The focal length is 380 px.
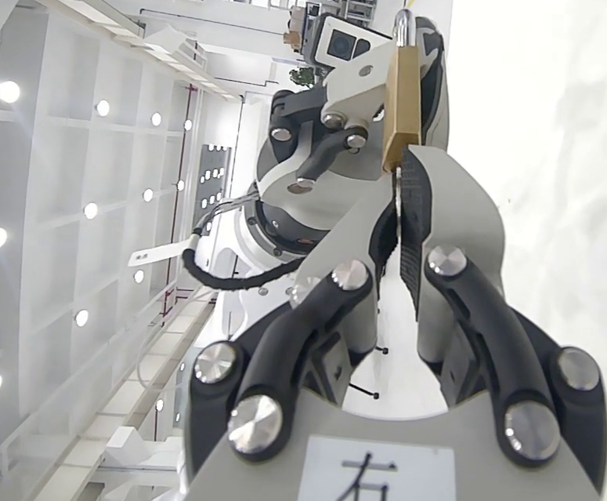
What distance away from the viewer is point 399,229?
4.58 inches

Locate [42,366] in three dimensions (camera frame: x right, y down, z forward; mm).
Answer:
(-2803, 1228, 4788)

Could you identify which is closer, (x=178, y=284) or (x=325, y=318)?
(x=325, y=318)

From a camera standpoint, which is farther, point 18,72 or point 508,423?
point 18,72

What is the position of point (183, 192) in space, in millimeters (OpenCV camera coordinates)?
(-1973, -995, 6649)

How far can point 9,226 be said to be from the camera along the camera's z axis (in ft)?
12.896

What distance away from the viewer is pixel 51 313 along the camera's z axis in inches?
186.77

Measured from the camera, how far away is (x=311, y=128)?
0.167 meters

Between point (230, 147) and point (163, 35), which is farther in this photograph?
point (230, 147)

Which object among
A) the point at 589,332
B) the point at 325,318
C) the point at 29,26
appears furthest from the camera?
the point at 29,26

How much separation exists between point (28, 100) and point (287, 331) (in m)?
4.718

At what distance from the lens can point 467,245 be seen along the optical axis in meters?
0.090

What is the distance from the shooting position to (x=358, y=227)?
0.342 feet

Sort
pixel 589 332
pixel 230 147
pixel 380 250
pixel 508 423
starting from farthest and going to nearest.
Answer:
pixel 230 147, pixel 589 332, pixel 380 250, pixel 508 423

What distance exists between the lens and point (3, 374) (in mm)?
4244

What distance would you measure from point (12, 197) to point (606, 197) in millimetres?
4700

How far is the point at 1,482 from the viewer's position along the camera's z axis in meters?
4.400

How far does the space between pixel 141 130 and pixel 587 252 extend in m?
6.143

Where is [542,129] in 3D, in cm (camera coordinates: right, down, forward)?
(20.8, -10.2, 28.5)

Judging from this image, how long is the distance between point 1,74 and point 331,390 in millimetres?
4626

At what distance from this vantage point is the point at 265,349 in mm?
78

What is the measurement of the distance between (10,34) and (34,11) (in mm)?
323

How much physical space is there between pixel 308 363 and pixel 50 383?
19.097 ft
